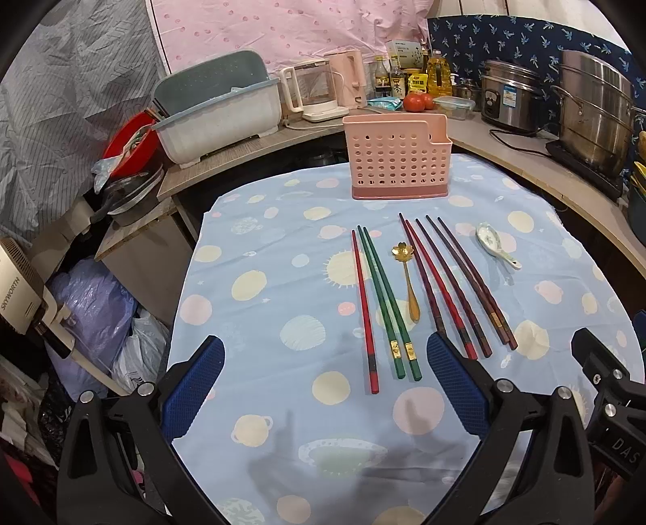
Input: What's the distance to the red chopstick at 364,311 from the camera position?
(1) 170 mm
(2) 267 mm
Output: 2
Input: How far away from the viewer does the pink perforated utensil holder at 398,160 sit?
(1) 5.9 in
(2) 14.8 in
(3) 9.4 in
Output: 2
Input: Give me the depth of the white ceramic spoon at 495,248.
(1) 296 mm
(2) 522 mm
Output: 1
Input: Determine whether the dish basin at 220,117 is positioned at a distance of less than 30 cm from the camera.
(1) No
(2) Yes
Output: 1
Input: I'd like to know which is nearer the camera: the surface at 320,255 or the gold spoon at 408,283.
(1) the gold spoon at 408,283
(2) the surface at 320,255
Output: 1
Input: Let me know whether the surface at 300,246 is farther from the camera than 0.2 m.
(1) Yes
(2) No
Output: 1
